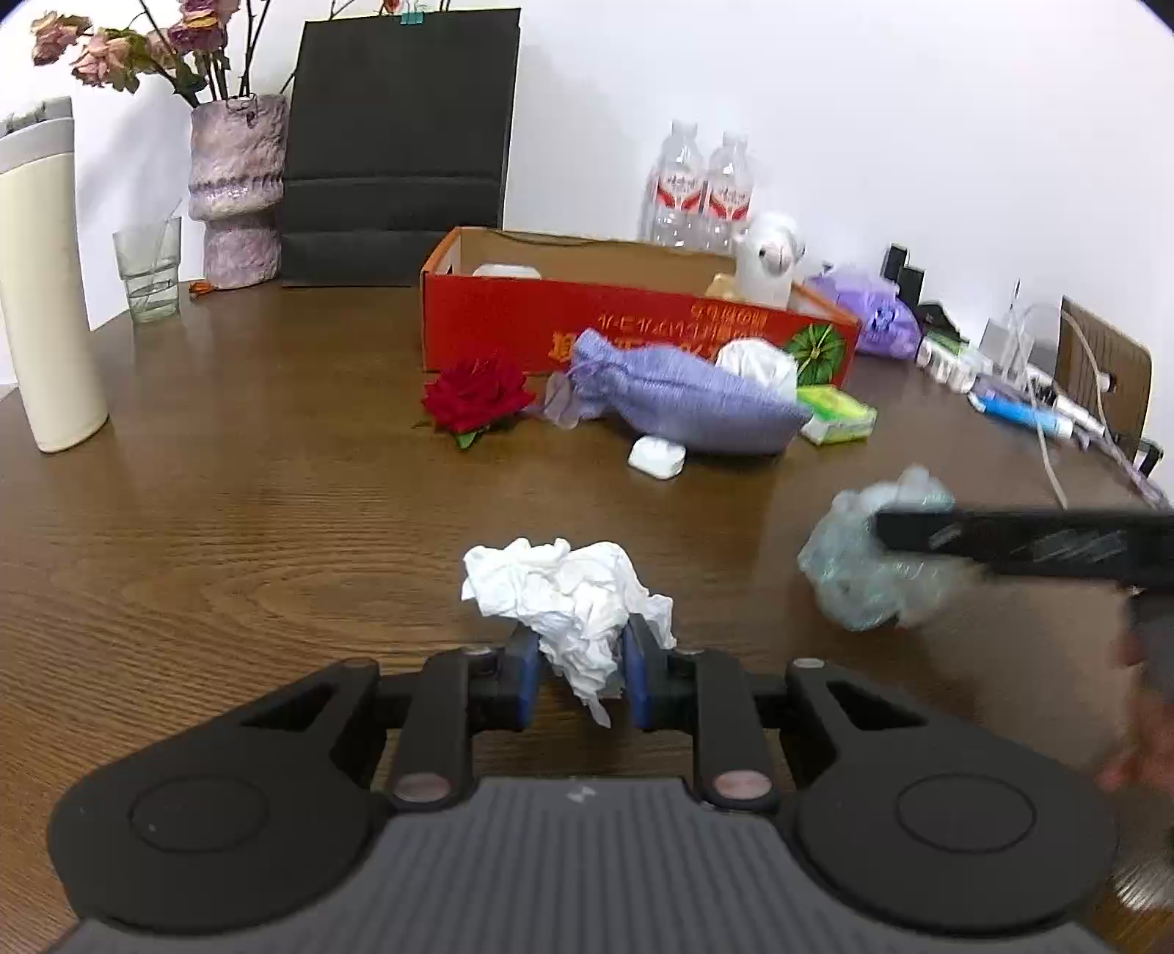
[request] To guide a person at the camera from the red rose @ [470, 395] to the white tissue @ [752, 359], do I say go right or left?
[reply] Right.
[request] Suppose an object were set at the exact midpoint of the white tissue @ [752, 359] and the red rose @ [470, 395]. Would it show up left of the white tissue @ [752, 359] in the image?
[reply] Yes.
